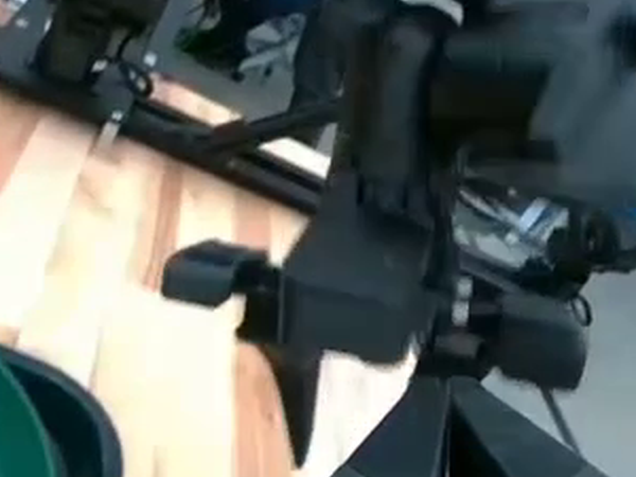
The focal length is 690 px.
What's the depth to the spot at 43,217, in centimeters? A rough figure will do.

56 cm or so.

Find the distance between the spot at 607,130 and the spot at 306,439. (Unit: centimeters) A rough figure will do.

It's about 20 cm.

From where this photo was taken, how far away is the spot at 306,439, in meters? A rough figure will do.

That's 0.33 m.

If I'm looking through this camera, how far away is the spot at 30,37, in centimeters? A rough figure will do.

Looks like 73 cm.

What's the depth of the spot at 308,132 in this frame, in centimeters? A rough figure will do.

About 75 cm from the camera.

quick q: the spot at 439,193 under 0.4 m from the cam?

yes

